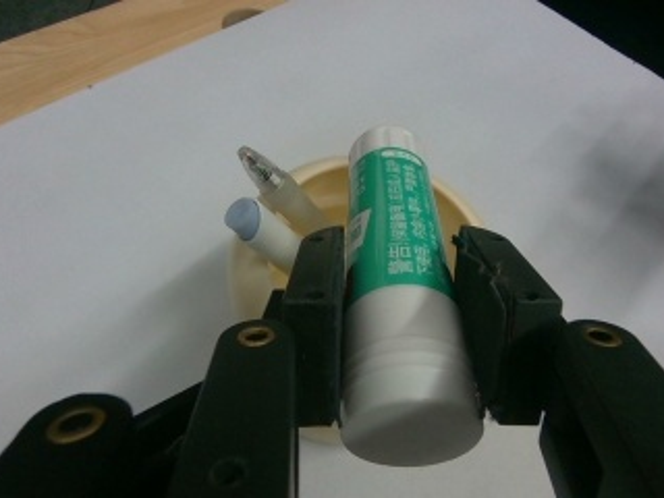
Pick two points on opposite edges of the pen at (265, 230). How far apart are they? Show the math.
Real span: about 1.2 cm
Edges: (252, 248), (276, 217)
Span in pixels = sqrt((276 - 252)^2 + (248 - 217)^2) = 39 px
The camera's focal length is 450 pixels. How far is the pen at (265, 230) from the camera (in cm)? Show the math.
Distance = focal length * real span / span in pixels = 450 * 1.2 / 39 = 13.8 cm
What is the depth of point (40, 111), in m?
0.282
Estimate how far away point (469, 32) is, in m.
0.413
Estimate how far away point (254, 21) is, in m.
0.365
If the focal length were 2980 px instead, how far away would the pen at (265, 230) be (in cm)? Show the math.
Distance = focal length * real span / span in pixels = 2980 * 1.2 / 39 = 91.7 cm
